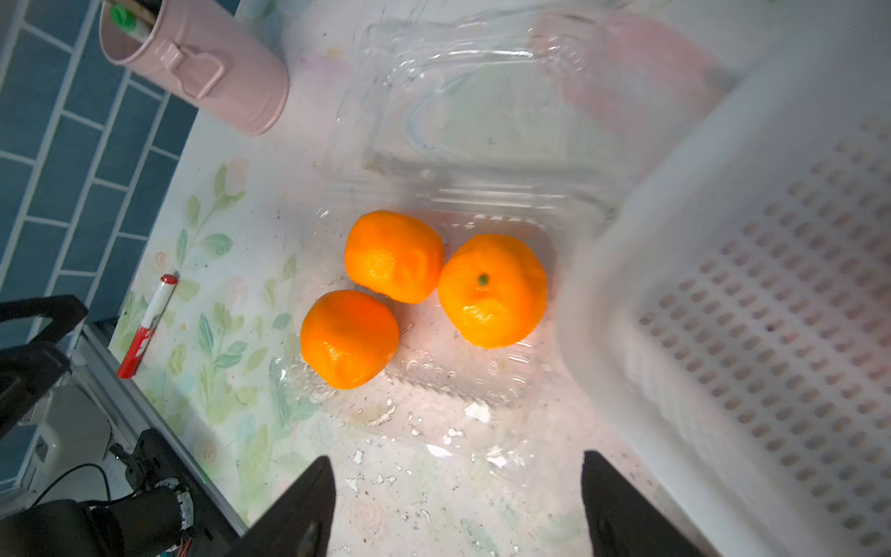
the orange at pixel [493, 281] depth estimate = 8.1 inches
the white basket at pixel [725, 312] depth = 8.2 inches
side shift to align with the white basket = 7.2 inches to the right
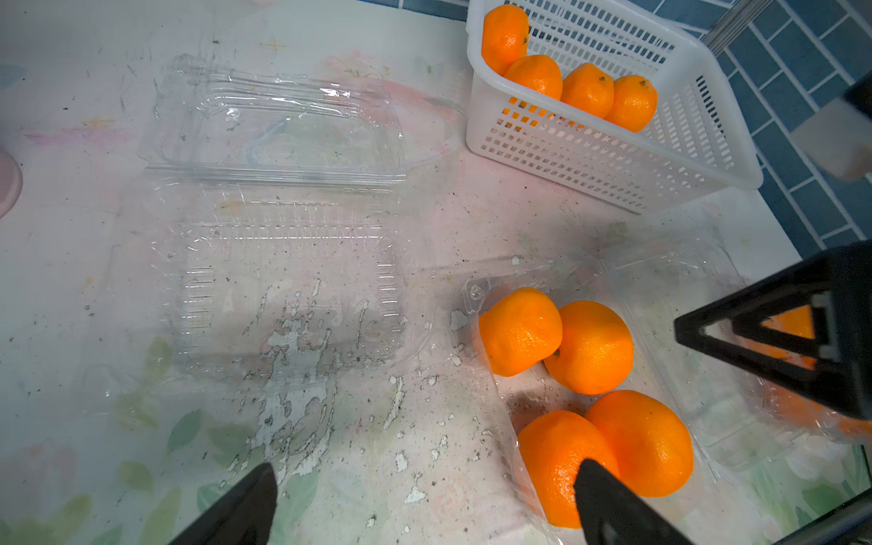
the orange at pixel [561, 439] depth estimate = 8.8 inches
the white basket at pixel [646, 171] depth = 13.8 inches
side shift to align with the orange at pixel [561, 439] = 3.9 inches to the right
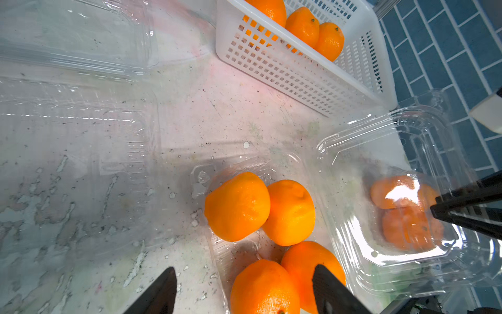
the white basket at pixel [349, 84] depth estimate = 11.2 inches
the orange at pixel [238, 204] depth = 6.8 inches
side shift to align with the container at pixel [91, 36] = 7.3 inches to the left
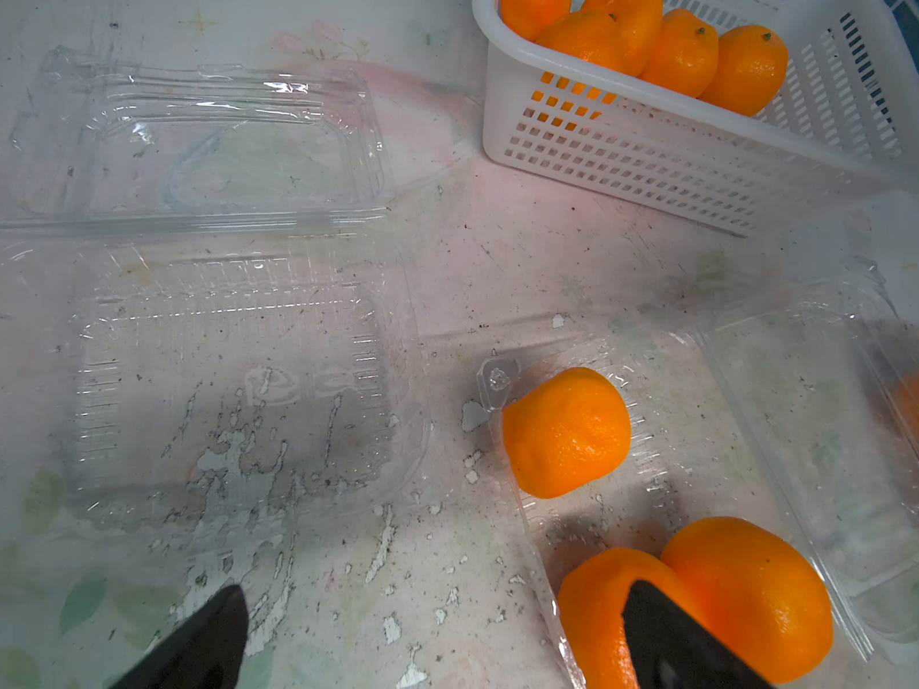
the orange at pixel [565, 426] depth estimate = 7.8 inches
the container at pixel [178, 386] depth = 9.0 inches
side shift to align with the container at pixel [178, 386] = 6.0 inches to the left
